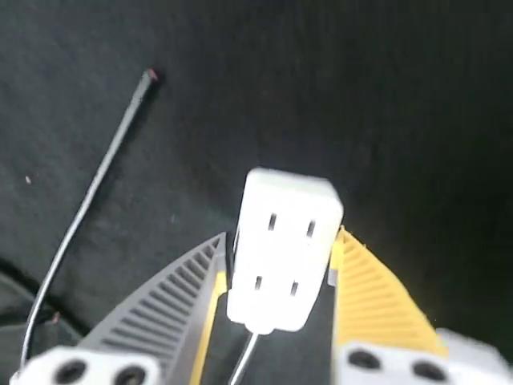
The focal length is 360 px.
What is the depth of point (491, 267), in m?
0.131
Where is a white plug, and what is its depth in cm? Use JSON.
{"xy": [291, 212], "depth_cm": 10.5}
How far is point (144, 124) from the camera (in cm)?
12.2
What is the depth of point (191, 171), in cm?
12.6
